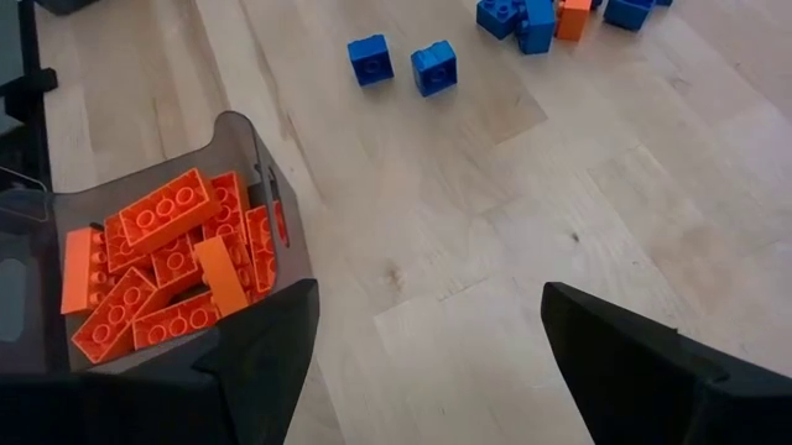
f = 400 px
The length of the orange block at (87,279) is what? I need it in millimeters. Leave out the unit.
64
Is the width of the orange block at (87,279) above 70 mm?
Nope
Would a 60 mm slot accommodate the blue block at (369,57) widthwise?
Yep
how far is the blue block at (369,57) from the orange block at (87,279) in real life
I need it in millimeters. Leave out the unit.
273
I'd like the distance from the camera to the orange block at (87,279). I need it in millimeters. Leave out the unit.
290
